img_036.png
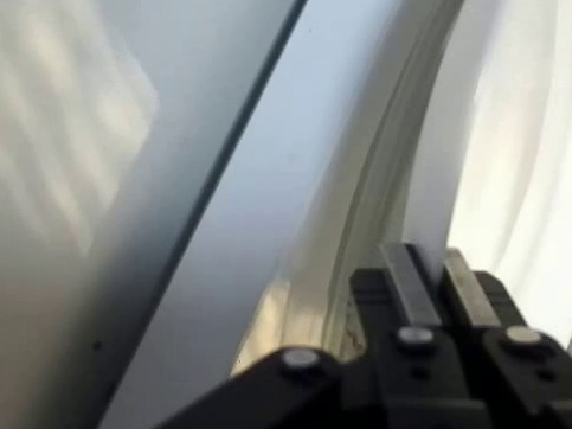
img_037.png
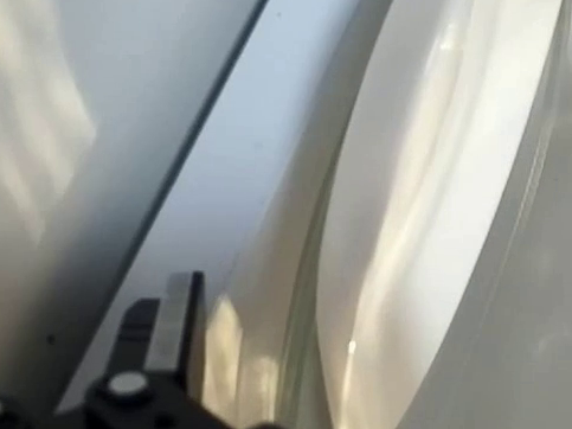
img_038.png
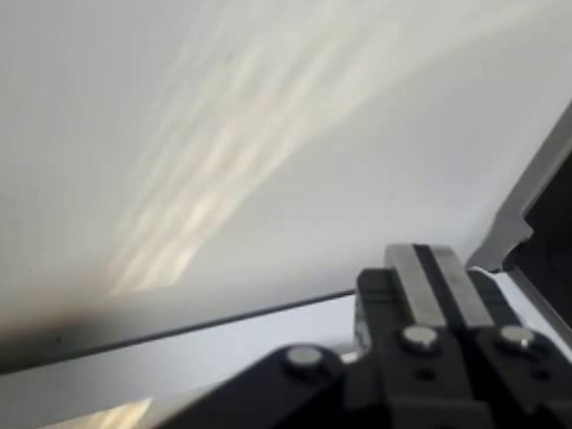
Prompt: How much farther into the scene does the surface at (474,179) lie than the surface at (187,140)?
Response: Estimated 12.0cm.

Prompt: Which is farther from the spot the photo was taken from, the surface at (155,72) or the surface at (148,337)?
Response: The surface at (148,337).

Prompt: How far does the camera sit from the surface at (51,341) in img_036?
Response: About 20.0cm from the camera.

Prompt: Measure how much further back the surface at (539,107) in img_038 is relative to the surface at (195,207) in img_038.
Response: By about 7.2cm.

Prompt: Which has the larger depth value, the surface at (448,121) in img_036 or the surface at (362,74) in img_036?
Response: The surface at (362,74) in img_036 is further away.

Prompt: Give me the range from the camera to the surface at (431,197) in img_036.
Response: 17.5cm, roughly.

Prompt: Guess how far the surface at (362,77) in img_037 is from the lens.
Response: Close to 21.6cm.

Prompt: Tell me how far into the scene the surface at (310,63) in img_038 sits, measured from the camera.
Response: Its depth is about 30.1cm.

